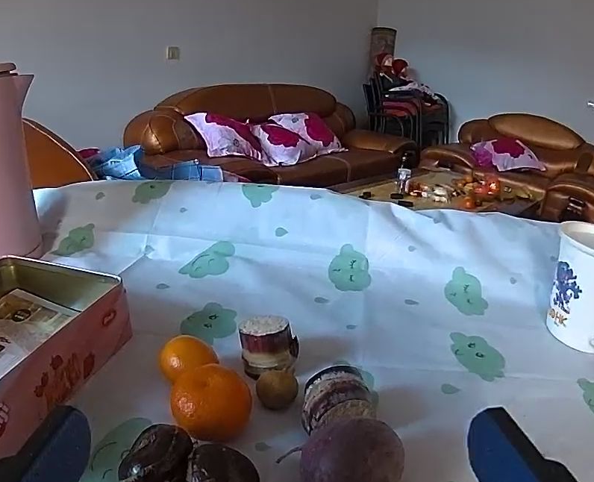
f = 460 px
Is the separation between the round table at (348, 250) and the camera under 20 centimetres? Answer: Nope
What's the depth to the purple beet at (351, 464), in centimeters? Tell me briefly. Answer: That's 18.4 centimetres.
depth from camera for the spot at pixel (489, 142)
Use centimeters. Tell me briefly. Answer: Depth: 339.1 centimetres.
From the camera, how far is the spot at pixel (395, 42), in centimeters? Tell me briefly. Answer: Estimated at 440.1 centimetres.
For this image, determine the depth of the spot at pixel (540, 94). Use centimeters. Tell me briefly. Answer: About 360.7 centimetres.
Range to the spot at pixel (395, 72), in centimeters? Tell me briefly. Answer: Approximately 420.4 centimetres.
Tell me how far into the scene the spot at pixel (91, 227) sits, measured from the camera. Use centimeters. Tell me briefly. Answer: Somewhere near 51.2 centimetres.
